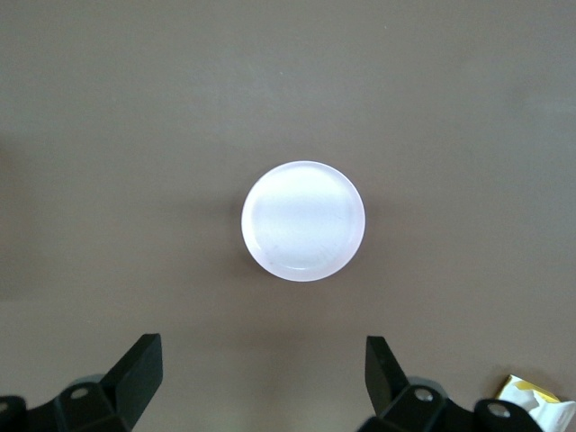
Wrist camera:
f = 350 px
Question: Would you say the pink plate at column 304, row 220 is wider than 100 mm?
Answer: yes

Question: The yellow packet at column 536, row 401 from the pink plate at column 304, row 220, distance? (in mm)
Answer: 523 mm

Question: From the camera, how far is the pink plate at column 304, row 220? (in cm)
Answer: 53.6 cm

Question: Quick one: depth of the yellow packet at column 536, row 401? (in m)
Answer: 0.605 m

